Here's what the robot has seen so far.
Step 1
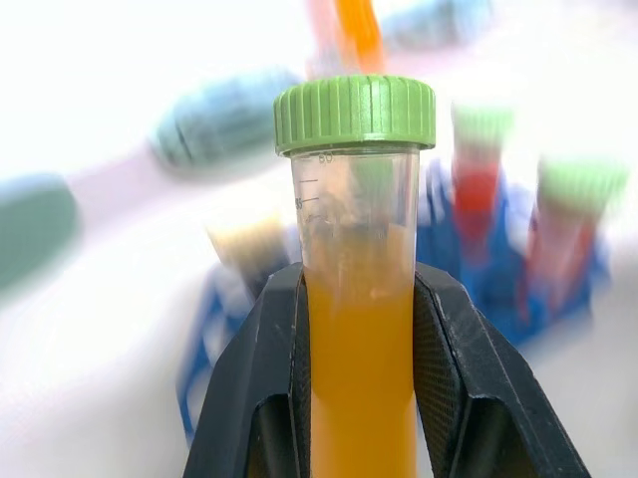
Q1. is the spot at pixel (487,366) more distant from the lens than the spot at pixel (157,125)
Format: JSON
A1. {"estimate": false}

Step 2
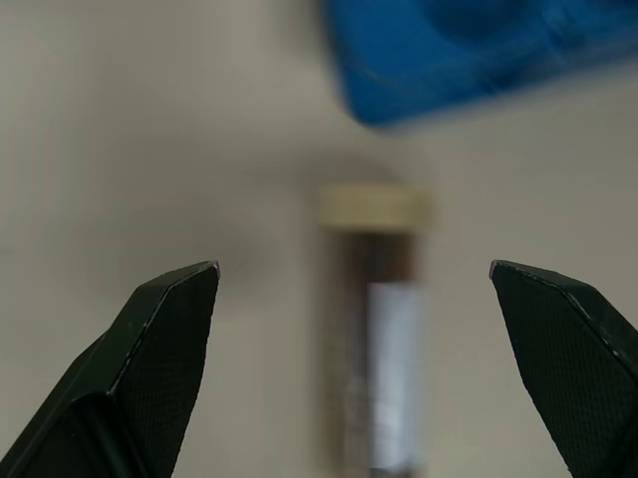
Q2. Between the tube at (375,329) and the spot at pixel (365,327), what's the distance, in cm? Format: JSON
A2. {"estimate_cm": 0.3}

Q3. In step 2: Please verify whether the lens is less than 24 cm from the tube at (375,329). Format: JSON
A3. {"estimate": true}

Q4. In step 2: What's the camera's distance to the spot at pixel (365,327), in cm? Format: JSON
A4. {"estimate_cm": 13.4}

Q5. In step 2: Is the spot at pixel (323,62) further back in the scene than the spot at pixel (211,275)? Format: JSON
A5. {"estimate": true}

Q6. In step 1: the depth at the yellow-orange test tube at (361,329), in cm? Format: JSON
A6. {"estimate_cm": 7.9}

